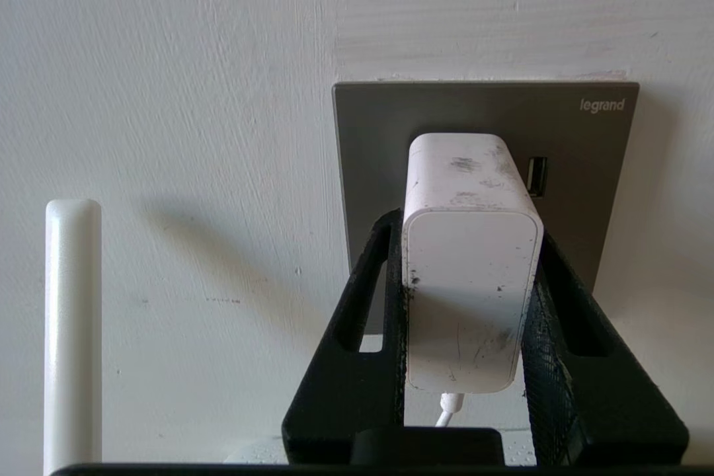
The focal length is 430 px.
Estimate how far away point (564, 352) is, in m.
0.079
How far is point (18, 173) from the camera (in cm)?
14.1
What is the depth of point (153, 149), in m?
0.139
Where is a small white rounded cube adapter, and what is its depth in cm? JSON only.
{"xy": [471, 264], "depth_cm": 9.6}
